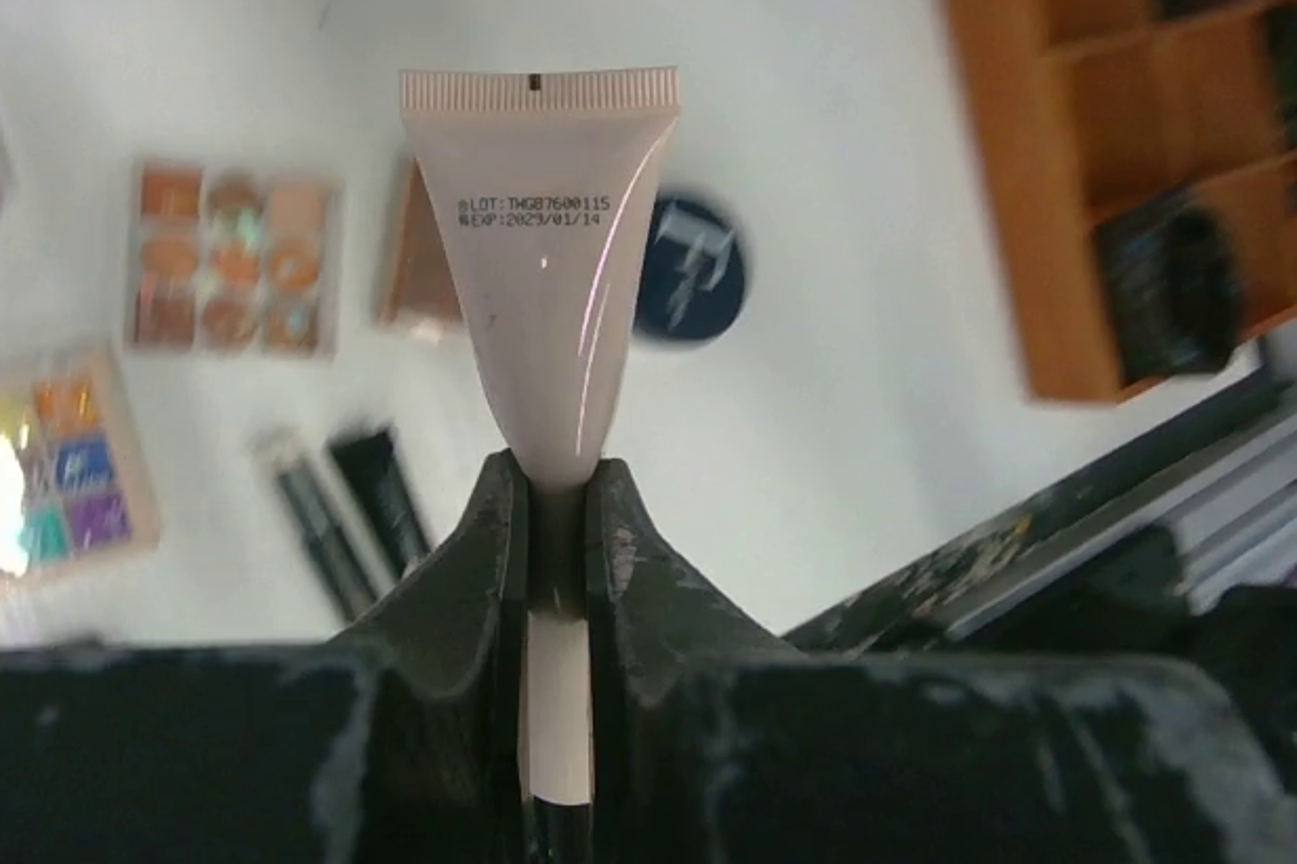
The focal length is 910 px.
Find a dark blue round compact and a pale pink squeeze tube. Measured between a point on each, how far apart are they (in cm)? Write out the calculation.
Dark blue round compact: pixel (690, 270), depth ~ 37.1 cm
Pale pink squeeze tube: pixel (539, 255), depth ~ 12.4 cm
Offset in the image plane ~ 5.7 cm
Depth offset = 37.1 - 12.4 = 24.7 cm
Straight-line distance = sqrt(offset in the image plane**2 + depth offset**2) = sqrt(5.7**2 + 24.7**2) = 25.3 cm
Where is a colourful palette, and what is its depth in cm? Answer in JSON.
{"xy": [17, 476], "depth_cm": 29.0}
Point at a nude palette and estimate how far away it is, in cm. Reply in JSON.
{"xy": [232, 255], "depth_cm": 31.7}
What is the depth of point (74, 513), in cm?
29.7
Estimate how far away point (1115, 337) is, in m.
0.442
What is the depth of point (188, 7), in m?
0.317
